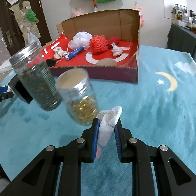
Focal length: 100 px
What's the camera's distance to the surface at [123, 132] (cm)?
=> 9 cm.
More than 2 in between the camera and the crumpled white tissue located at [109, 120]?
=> yes
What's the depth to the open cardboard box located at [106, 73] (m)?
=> Around 0.20 m.
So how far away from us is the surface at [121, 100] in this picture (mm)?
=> About 175 mm from the camera.
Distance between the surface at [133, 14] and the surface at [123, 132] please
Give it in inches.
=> 15 in
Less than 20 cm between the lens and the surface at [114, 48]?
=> no
